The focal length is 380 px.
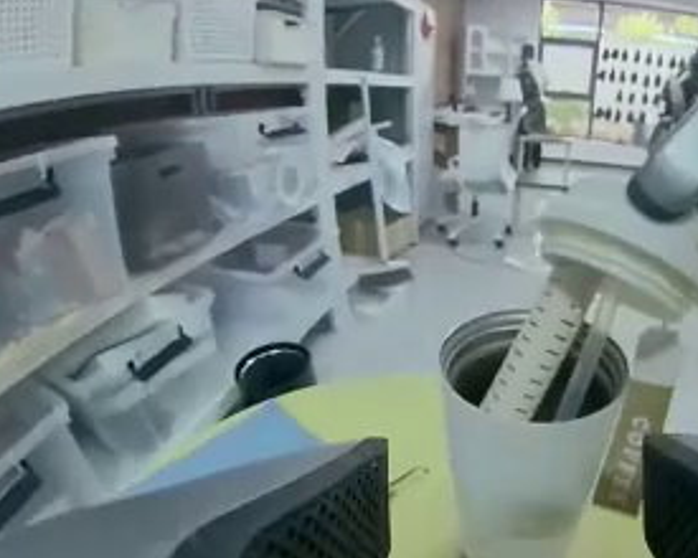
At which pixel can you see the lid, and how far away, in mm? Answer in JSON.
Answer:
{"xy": [633, 265], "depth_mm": 112}

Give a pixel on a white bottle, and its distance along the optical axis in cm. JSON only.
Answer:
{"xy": [524, 498], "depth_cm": 14.4}

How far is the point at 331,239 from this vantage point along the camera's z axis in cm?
158.3

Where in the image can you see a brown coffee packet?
[633, 447]

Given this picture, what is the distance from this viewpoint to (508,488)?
14.6 centimetres

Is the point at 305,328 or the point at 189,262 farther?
the point at 305,328

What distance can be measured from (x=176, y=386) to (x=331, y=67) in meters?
1.983

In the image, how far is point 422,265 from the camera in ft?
7.319

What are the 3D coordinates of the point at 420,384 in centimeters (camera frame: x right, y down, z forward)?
(7.0, 11.1, 39.8)

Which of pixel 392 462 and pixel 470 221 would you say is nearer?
pixel 392 462

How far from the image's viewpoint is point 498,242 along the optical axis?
2.350 m

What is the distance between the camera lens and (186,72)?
884 mm

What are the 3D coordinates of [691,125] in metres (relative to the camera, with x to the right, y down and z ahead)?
(0.122, -0.059, 0.097)

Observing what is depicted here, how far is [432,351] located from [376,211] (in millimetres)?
654

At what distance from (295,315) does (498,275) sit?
3.783ft

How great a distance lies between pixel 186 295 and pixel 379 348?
0.791 meters

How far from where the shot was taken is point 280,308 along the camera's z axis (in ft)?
4.639

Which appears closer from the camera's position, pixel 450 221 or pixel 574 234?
pixel 574 234

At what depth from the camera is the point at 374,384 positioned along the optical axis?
1.349 ft

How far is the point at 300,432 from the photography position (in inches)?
13.60
